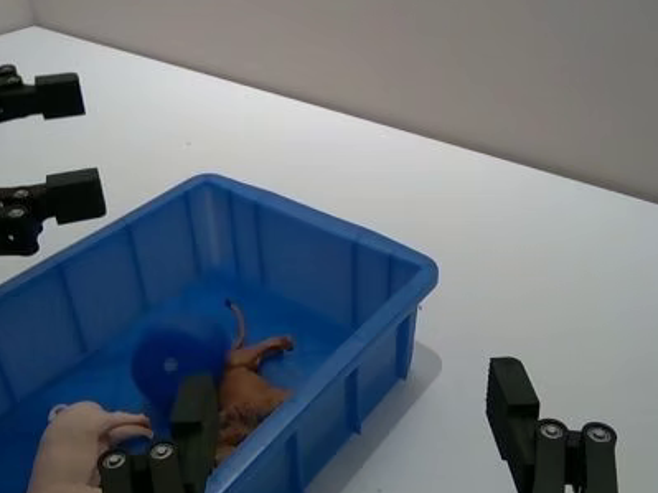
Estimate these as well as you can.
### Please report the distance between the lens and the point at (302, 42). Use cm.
Maybe 65.9cm.

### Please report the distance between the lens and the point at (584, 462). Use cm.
Maybe 14.3cm.

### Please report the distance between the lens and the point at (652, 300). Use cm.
Maybe 42.2cm.

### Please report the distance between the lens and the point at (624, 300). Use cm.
Maybe 42.4cm.

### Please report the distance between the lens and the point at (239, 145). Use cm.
Maybe 60.8cm.

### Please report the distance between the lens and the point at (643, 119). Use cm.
Maybe 49.5cm.

